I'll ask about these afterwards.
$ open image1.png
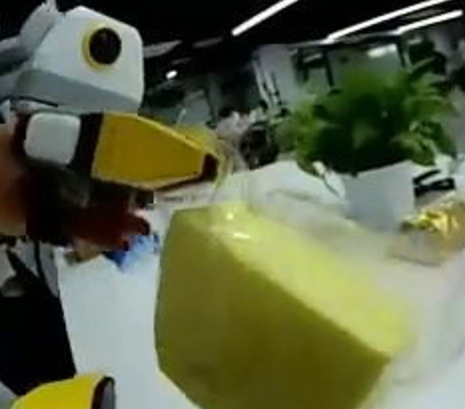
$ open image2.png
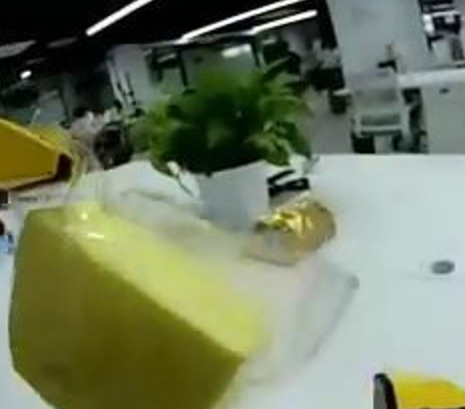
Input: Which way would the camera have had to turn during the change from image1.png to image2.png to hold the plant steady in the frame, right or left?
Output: Left.
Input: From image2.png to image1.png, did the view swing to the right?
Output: No.
